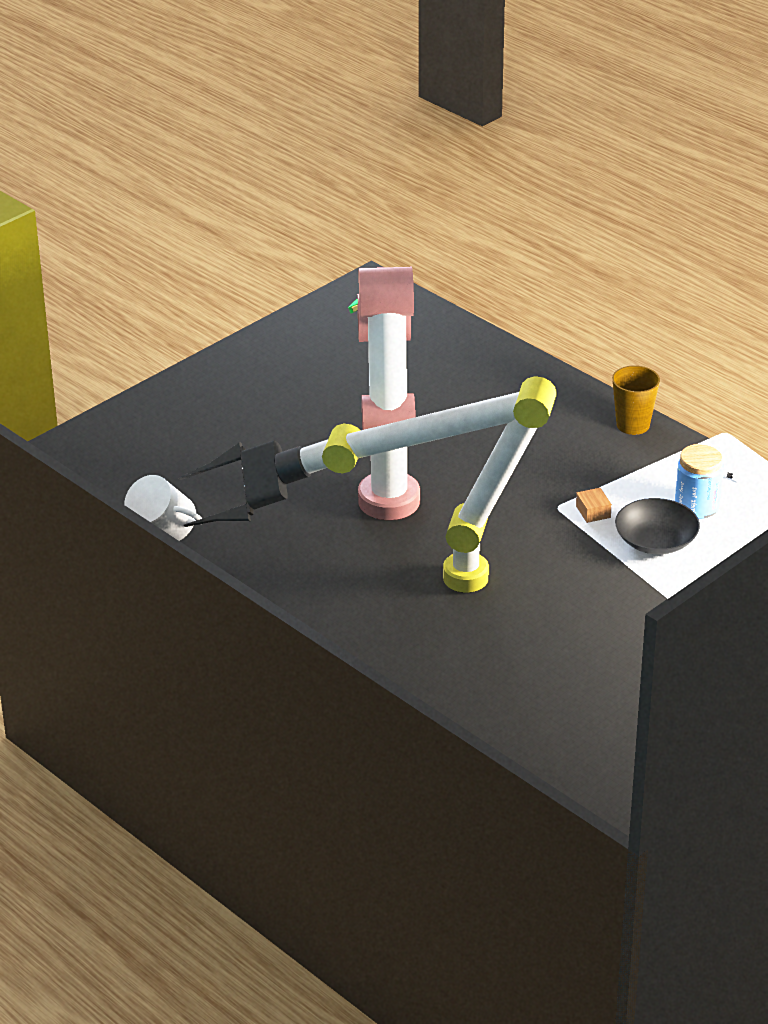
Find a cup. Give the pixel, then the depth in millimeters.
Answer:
(634, 398), 4517 millimeters

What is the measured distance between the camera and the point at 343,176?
21.840 feet

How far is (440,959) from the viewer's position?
407.2cm

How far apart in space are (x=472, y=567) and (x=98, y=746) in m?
0.87

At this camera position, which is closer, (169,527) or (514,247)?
(169,527)

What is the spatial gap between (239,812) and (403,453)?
26.99 inches

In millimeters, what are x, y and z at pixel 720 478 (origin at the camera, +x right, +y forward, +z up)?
(583, 4335, 58)

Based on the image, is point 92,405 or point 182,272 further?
point 182,272

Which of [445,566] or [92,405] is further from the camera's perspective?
[92,405]

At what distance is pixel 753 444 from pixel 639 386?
3.771ft

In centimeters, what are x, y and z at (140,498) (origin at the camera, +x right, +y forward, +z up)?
(-41.5, 427.1, 2.3)

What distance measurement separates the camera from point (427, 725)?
3.79 metres

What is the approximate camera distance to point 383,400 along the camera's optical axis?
4263 millimetres

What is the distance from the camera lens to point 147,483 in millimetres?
4277

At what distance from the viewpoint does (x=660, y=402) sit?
19.067 ft

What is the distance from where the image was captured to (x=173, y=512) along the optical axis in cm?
426.0

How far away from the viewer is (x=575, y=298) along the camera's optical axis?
6170 mm

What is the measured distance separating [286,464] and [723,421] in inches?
71.59

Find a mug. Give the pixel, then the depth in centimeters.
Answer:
[162, 505], 424.6 centimeters
